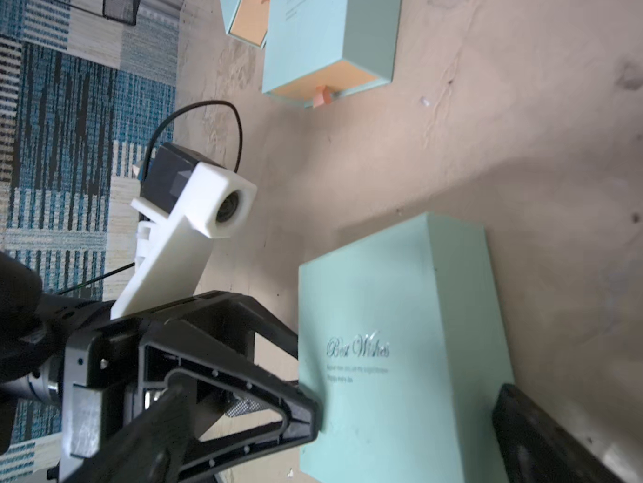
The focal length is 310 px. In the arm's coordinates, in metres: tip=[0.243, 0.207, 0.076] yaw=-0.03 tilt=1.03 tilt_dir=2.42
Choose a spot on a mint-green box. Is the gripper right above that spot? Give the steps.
Mint-green box: at (405, 370)
Going straight down, the gripper lands at: (392, 386)
Offset right in the image: about 0.006 m
Offset up in the image: about 0.007 m
Image right, in the arm's axes = (cos(yaw), sin(yaw)) = (cos(-0.03), sin(-0.03)) = (1.000, -0.030)
Image up, in the arm's axes = (-sin(yaw), cos(yaw)) = (0.030, 1.000)
Move = offset right * image right + offset up * image up = 0.006 * (1.000, -0.030) + 0.007 * (0.030, 1.000) = (0.006, 0.007) m
Target = tip + move = (0.243, 0.207) + (0.006, 0.007) = (0.249, 0.214) m
Distance to move = sqrt(0.006^2 + 0.007^2) = 0.009 m
Lined up (within 0.02 m)? 0.009 < 0.02, so yes
